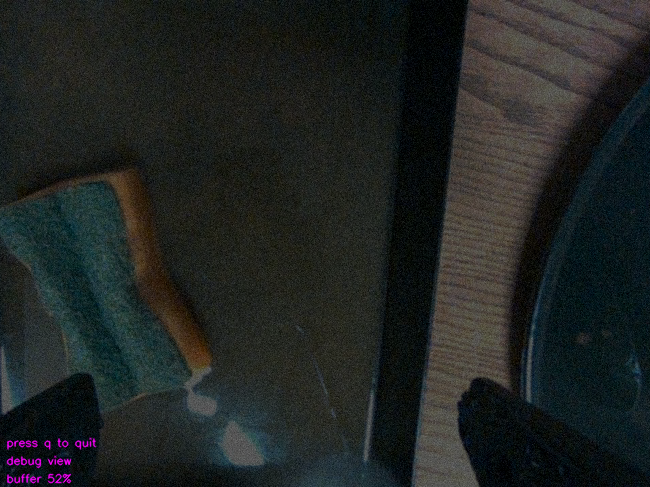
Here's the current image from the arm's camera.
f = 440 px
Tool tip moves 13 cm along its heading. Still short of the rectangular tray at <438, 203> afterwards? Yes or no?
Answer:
No
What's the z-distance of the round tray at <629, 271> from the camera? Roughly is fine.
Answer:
21 cm
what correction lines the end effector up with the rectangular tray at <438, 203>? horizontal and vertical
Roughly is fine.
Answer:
6 cm to the right and 1 cm up
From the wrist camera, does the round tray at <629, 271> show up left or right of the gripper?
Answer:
Right
